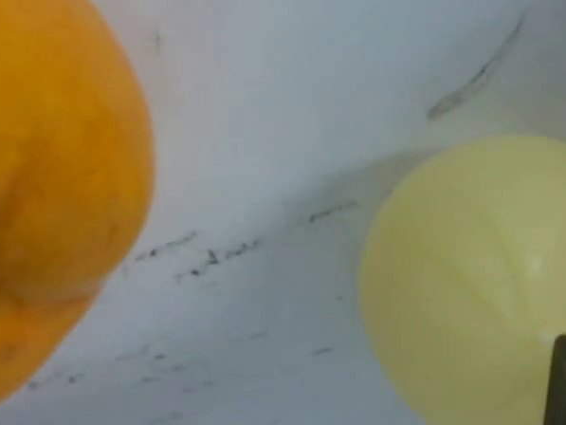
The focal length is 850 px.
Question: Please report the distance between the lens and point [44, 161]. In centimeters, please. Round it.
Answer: The camera is 12 cm from point [44, 161].

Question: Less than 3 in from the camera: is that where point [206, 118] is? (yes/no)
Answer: no

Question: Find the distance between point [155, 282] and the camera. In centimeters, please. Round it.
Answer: That's 17 cm.

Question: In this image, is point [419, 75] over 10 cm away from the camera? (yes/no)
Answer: yes

